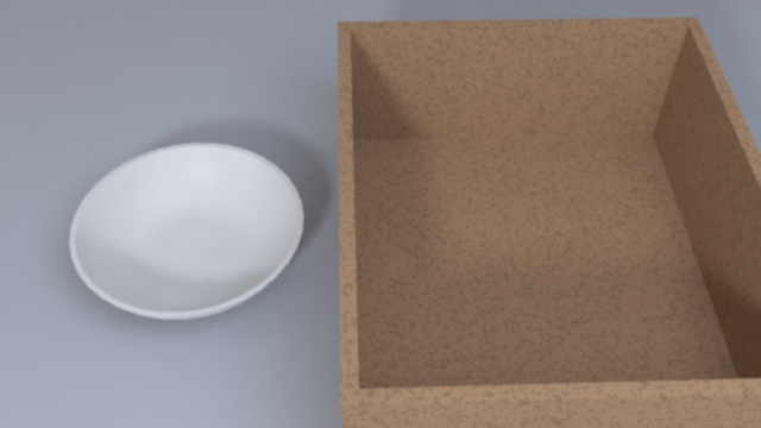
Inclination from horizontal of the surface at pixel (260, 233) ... 34°
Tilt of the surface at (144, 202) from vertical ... 47°
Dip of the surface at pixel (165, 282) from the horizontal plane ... 0°
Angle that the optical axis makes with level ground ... 48°
